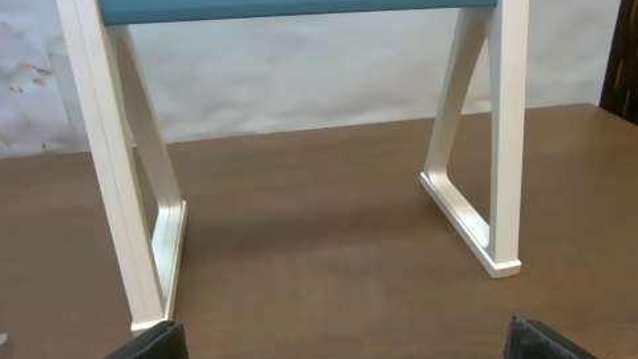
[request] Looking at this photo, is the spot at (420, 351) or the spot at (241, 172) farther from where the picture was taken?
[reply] spot at (241, 172)
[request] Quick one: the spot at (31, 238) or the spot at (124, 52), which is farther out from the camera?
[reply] spot at (31, 238)
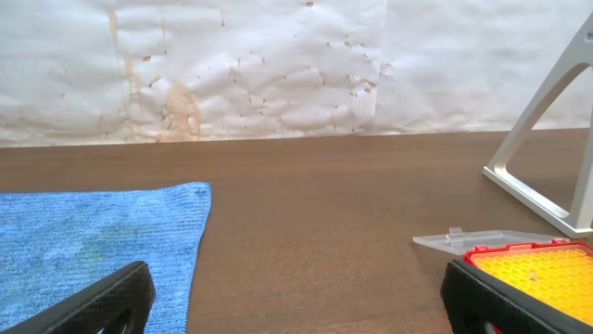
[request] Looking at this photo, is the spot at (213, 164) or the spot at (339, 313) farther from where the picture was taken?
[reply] spot at (213, 164)
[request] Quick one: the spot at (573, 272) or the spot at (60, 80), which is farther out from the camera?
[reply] spot at (60, 80)
